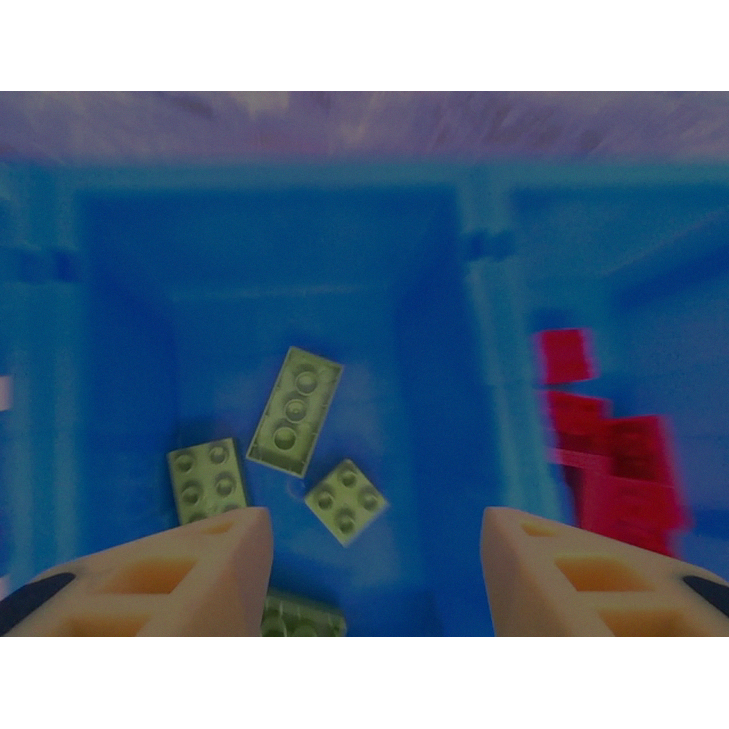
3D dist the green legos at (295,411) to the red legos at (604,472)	171 mm
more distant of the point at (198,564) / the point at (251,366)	The point at (251,366)
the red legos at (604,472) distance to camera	241 mm
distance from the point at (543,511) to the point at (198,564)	124 mm
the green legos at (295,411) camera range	243 mm
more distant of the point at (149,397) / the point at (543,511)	The point at (149,397)
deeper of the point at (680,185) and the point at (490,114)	The point at (490,114)
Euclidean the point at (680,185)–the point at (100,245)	231 mm
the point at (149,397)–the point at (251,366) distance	61 mm
